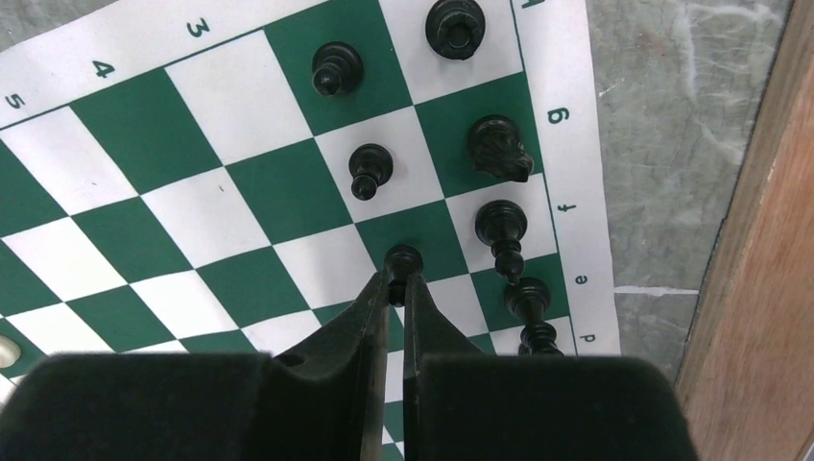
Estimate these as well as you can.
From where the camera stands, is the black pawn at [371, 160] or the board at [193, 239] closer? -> black pawn
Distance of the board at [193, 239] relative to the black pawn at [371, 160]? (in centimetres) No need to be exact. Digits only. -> 9
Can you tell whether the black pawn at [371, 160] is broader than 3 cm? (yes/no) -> no
